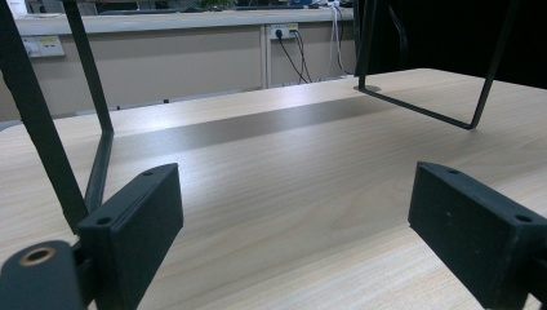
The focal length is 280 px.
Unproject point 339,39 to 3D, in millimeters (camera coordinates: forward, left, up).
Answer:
(1532, -365, 636)

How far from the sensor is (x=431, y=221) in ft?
0.292

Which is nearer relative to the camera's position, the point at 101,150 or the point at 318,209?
the point at 318,209

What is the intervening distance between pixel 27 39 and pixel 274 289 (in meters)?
1.306

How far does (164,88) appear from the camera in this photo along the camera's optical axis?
1245 millimetres

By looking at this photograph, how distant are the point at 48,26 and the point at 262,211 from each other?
3.976ft

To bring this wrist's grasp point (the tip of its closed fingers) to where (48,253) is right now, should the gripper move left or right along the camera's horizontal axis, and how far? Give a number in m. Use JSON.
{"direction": "left", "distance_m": 0.057}

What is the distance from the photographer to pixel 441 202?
8.5 cm

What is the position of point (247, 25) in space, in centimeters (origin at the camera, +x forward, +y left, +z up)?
(127.0, 12.0, 59.2)

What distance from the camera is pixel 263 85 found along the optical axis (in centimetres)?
143.7

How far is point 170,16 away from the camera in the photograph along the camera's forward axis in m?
1.212

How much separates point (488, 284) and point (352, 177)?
21.8cm

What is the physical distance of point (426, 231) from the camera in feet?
0.304

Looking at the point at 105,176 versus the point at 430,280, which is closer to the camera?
the point at 430,280

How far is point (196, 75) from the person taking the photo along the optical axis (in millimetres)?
1281

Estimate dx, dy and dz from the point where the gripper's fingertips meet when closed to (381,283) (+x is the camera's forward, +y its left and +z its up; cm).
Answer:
(6.0, -5.8, -7.2)

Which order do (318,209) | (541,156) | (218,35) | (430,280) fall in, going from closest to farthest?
(430,280), (318,209), (541,156), (218,35)

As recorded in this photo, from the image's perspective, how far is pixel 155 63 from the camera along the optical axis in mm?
1188

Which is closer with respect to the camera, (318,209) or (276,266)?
(276,266)

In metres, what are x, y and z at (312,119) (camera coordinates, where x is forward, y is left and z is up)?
(0.440, -0.062, 0.056)

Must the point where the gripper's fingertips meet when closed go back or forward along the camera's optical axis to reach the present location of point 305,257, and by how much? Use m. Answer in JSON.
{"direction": "forward", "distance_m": 0.080}

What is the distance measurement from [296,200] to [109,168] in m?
0.214

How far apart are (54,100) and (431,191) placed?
1.380m

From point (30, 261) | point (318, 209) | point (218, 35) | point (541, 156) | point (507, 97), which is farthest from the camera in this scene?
point (218, 35)

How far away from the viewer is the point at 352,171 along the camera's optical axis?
298 mm

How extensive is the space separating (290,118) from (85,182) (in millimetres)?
286

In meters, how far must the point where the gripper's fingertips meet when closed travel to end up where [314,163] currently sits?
0.202
